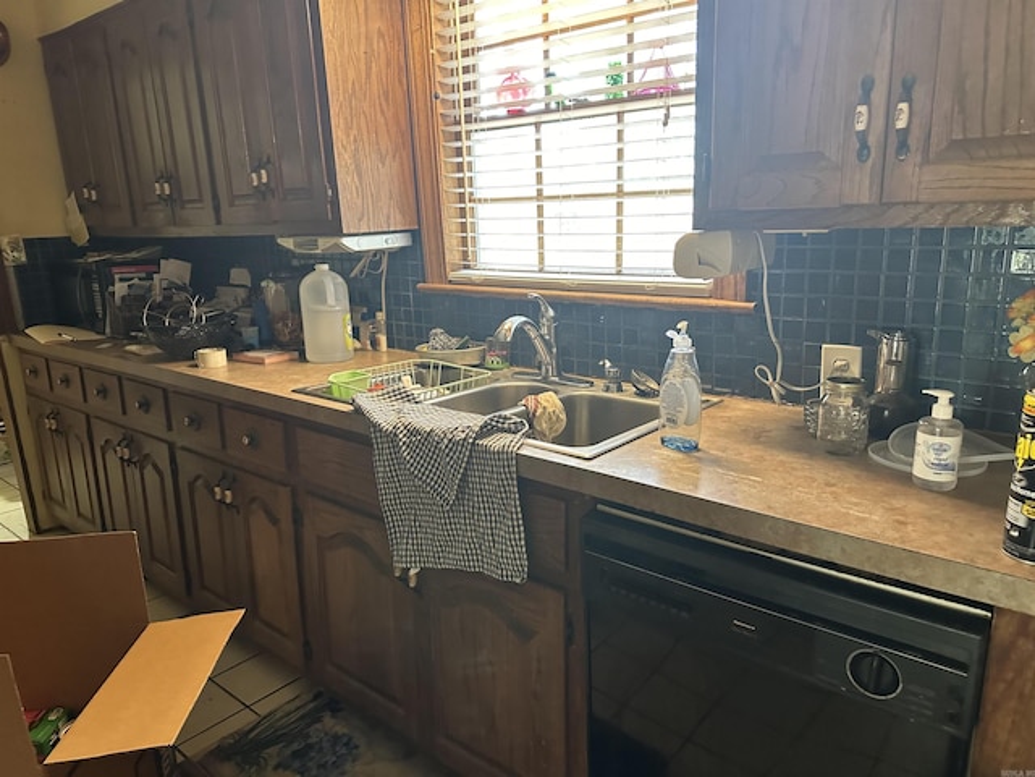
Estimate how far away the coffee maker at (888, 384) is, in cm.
139.1
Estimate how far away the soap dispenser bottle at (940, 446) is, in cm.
109.8
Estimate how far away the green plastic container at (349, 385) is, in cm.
196.8
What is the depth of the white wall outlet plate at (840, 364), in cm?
150.9
